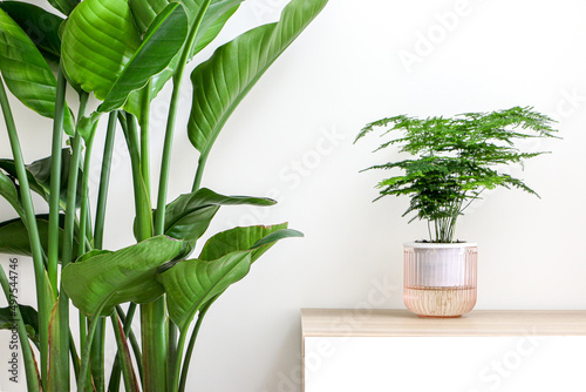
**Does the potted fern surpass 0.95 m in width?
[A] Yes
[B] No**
B

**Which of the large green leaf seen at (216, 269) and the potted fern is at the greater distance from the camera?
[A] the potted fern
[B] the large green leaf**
A

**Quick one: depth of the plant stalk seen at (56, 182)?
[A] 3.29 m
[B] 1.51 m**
B

